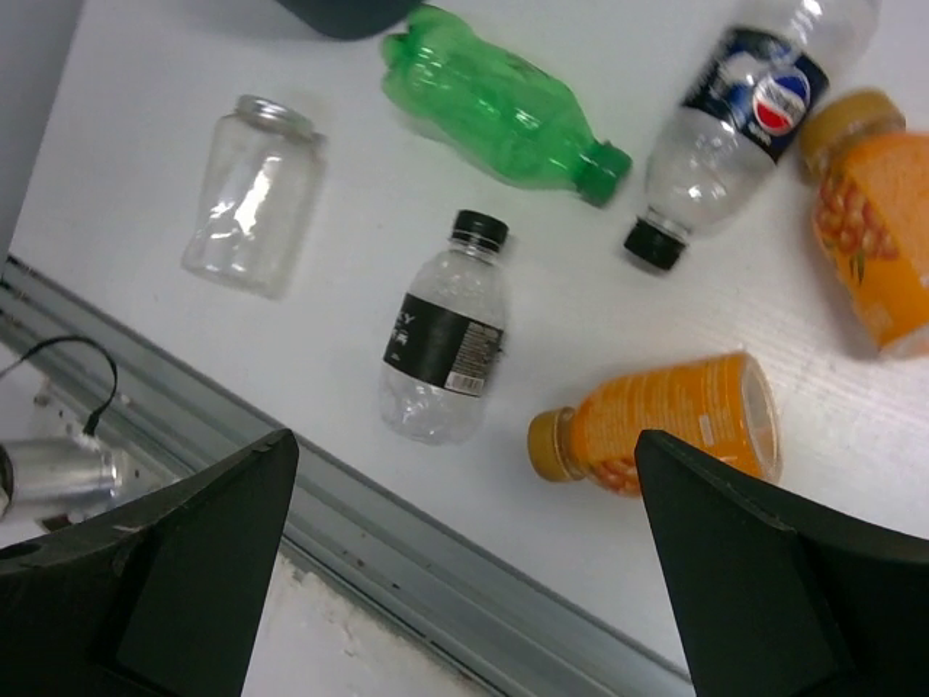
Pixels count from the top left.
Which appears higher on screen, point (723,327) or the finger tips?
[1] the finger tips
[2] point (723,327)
[2] point (723,327)
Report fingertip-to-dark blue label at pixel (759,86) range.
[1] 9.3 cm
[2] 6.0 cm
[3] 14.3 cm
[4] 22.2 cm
[4] 22.2 cm
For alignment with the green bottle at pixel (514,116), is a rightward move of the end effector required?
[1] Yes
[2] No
[1] Yes
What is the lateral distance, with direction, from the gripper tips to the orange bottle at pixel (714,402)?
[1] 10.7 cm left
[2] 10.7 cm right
[2] 10.7 cm right
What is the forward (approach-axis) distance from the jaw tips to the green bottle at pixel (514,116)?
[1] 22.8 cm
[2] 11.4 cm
[1] 22.8 cm
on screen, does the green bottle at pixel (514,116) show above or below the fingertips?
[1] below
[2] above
[2] above
